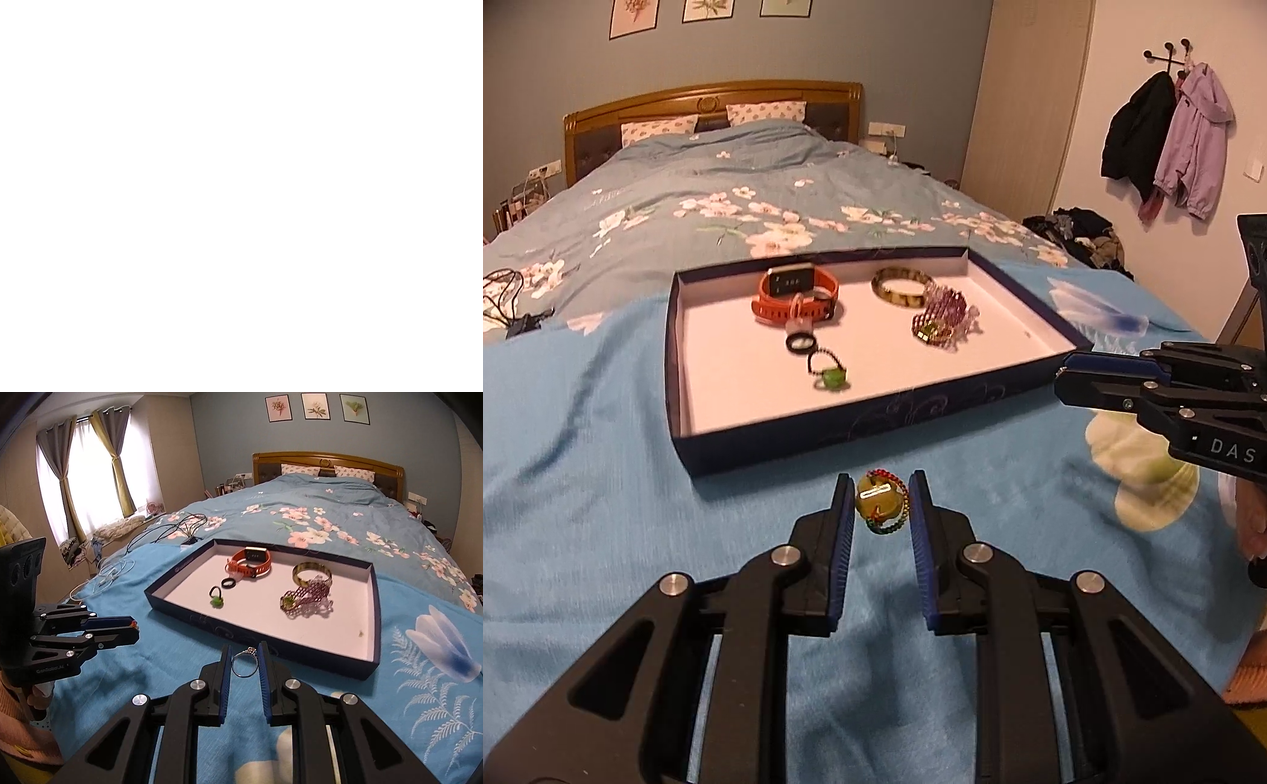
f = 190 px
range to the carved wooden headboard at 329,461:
1568 mm.
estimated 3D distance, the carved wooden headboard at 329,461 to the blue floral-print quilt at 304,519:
1618 mm.
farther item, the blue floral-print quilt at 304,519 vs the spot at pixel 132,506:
The spot at pixel 132,506.
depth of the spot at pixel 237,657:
185 mm.
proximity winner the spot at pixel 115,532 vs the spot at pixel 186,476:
The spot at pixel 115,532.
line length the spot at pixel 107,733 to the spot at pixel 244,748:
115 mm.
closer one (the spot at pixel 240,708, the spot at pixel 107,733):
The spot at pixel 107,733.
